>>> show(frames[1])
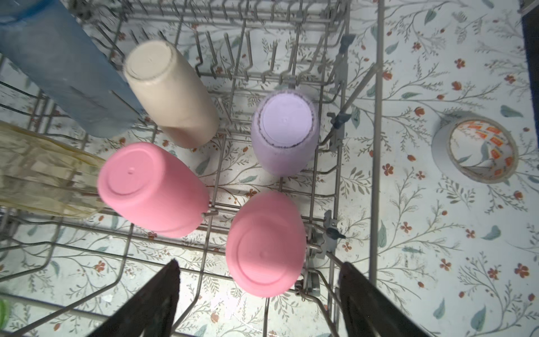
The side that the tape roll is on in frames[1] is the right.
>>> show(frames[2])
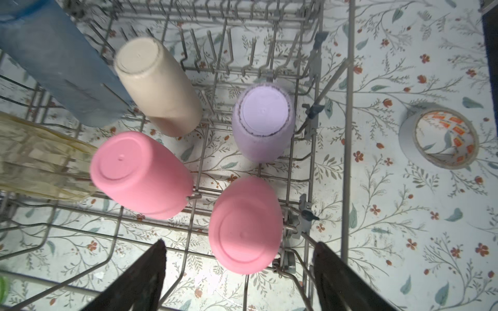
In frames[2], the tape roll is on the right.
